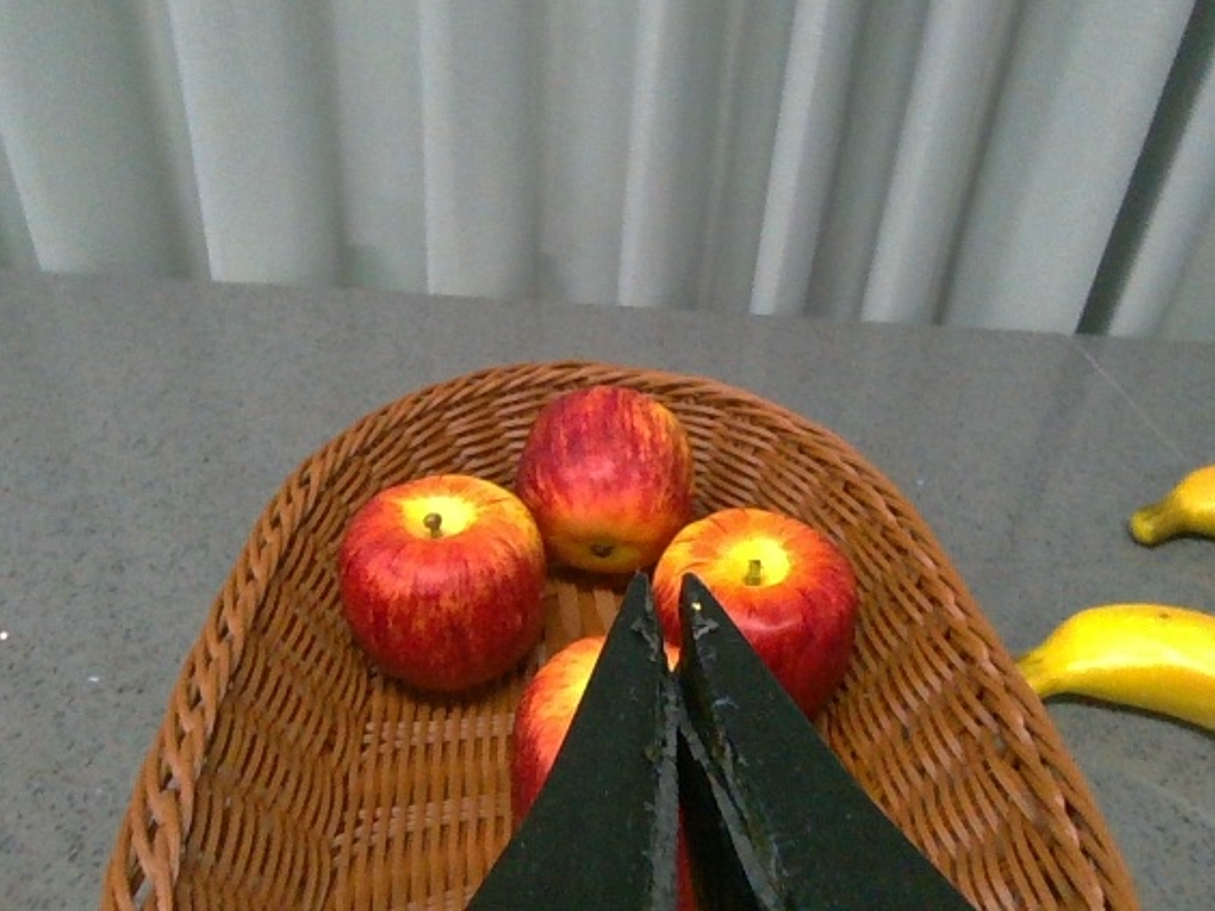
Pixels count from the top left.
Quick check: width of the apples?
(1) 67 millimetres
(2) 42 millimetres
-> 1
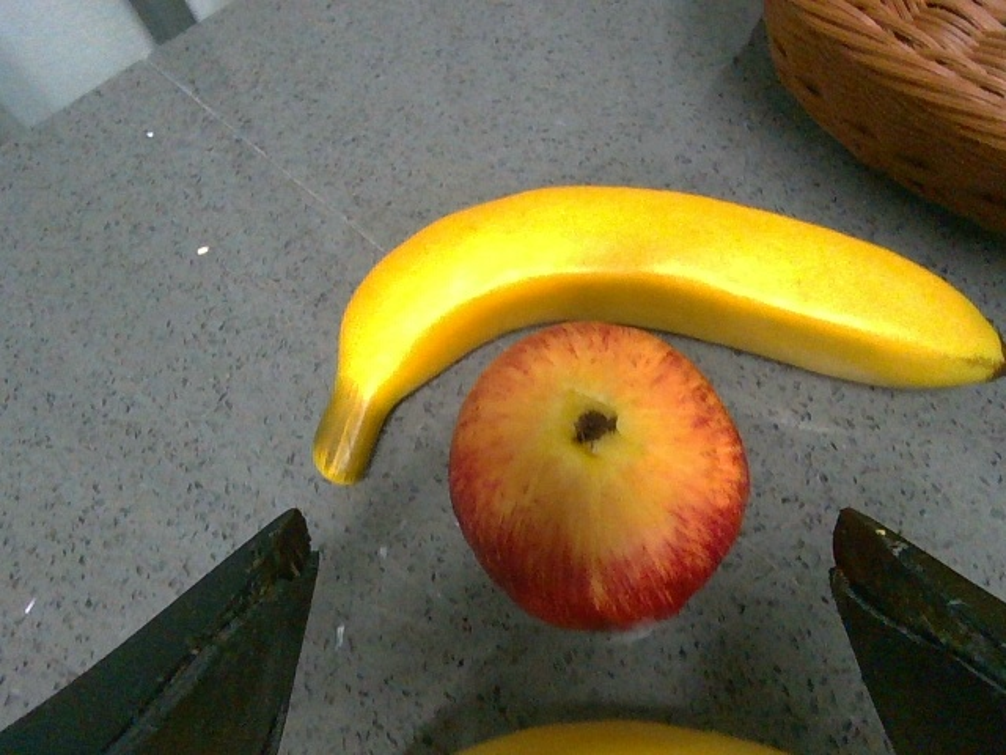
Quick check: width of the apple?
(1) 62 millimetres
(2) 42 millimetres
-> 1
